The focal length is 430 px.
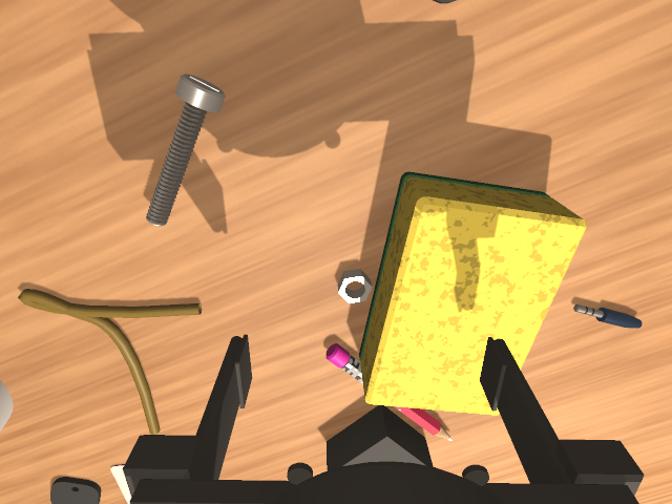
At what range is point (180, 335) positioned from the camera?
0.652 ft

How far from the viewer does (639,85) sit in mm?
156

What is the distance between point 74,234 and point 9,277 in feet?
0.12

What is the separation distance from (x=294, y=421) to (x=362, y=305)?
0.266 feet

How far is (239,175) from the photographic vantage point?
0.543 feet

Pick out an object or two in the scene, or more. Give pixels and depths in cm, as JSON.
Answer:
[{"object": "pencil", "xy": [355, 370], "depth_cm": 20.2}, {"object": "nut", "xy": [358, 293], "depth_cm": 18.8}, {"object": "bolt", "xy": [183, 142], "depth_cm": 14.8}, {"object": "sponge", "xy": [460, 288], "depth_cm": 15.5}, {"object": "plug", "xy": [610, 316], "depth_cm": 19.6}, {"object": "block", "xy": [377, 441], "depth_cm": 20.7}]

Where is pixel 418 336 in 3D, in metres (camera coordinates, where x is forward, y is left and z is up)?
(0.164, -0.032, -0.033)

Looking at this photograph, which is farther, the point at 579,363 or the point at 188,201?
the point at 579,363

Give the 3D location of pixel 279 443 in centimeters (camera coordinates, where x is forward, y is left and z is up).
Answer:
(23.4, 3.1, -10.5)

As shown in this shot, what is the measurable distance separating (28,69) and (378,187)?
5.11 inches

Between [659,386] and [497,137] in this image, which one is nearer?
[497,137]

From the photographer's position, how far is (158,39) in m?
0.14

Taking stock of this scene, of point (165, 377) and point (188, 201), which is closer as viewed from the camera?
point (188, 201)

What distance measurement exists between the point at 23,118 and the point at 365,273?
0.466 feet

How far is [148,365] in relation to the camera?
0.676 ft

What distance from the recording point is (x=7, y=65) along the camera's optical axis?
145 millimetres

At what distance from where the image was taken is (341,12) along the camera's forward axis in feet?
0.47

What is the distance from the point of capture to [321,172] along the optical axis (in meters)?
0.17
